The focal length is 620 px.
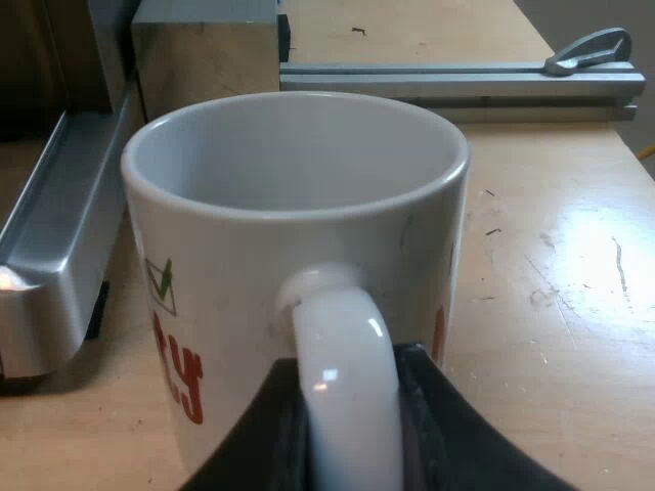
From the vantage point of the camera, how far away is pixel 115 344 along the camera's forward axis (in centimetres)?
26.6

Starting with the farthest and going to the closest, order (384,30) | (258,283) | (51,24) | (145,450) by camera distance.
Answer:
(384,30) → (51,24) → (145,450) → (258,283)

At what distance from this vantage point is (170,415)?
239 mm

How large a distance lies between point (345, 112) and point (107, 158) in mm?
153

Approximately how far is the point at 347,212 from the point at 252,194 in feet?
0.229

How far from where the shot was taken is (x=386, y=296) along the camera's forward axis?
0.436ft

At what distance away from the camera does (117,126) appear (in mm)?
302

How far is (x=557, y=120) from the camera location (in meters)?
0.423

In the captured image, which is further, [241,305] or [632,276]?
[632,276]

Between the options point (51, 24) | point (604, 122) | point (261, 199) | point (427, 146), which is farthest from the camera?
point (604, 122)

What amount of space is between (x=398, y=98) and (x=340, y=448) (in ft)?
1.123

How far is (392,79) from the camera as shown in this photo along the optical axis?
0.399 m

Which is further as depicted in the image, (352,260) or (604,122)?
(604,122)

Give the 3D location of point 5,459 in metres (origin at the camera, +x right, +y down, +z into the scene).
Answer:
(-0.117, 0.072, 0.223)

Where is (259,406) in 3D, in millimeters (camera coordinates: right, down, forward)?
(-11, 21, 87)

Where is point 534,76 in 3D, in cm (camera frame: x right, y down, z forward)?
(12.8, -11.7, 40.8)

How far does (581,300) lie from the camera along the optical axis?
0.293 meters

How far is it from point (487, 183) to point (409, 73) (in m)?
0.098

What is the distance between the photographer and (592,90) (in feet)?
1.344

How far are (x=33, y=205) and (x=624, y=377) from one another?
0.246 m

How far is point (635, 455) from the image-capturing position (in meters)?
0.230

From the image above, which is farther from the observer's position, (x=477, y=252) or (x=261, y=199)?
(x=477, y=252)

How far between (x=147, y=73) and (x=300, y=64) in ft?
0.357
